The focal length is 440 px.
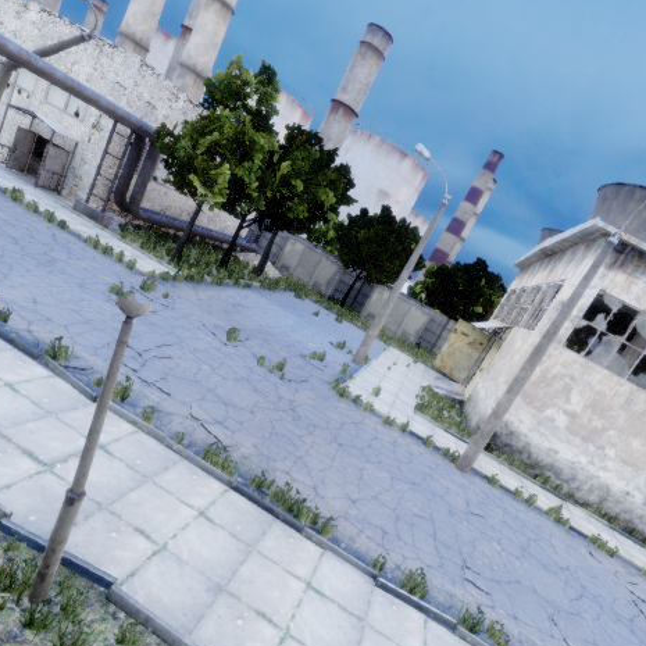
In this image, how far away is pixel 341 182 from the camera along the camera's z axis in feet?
99.7

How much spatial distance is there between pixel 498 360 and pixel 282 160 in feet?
50.1

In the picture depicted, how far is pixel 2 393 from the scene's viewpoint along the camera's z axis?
735cm

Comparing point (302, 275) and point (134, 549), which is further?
point (302, 275)

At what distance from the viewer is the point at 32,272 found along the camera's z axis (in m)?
12.9

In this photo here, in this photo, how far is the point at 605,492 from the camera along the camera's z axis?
1754 centimetres

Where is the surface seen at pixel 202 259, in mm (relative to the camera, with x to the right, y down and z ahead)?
(-7382, -3776, 28108)

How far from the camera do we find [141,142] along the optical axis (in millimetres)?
24098

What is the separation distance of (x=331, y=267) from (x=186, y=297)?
74.9 ft

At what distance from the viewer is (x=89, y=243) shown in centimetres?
1857

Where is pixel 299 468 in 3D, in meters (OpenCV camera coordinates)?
(-0.52, 3.26, 9.60)

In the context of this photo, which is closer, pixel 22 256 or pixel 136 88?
pixel 22 256

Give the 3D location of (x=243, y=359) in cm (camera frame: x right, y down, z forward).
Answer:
(-258, 125, 1466)

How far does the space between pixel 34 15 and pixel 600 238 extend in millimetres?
29167

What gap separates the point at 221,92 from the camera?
21.5 metres

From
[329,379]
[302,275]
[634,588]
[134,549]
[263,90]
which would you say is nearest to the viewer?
[134,549]

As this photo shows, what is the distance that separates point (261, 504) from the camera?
762 centimetres

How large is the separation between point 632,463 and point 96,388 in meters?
19.6

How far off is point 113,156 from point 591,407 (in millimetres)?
24369

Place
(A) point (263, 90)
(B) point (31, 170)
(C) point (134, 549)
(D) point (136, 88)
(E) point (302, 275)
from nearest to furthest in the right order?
(C) point (134, 549), (A) point (263, 90), (D) point (136, 88), (B) point (31, 170), (E) point (302, 275)

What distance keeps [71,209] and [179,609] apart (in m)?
22.2

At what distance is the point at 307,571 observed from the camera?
667 centimetres

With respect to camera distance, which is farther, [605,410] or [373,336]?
[373,336]
